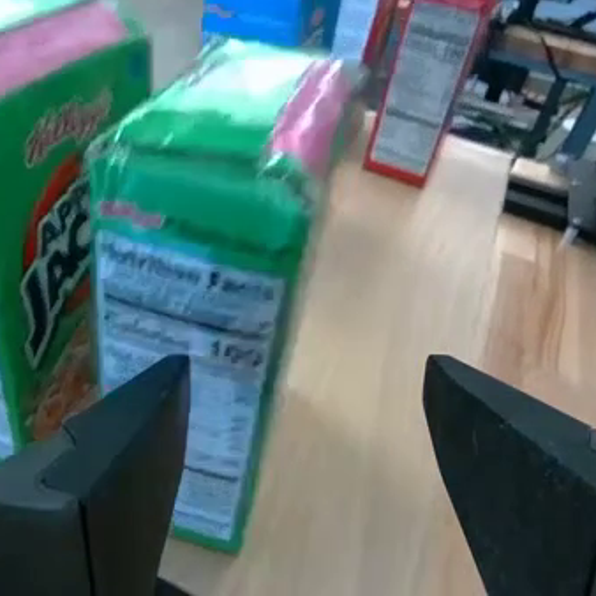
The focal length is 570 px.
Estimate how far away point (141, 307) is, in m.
0.11
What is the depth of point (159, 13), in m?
4.16
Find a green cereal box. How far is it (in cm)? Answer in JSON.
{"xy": [210, 164], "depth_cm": 9.3}
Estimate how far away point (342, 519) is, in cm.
18.0
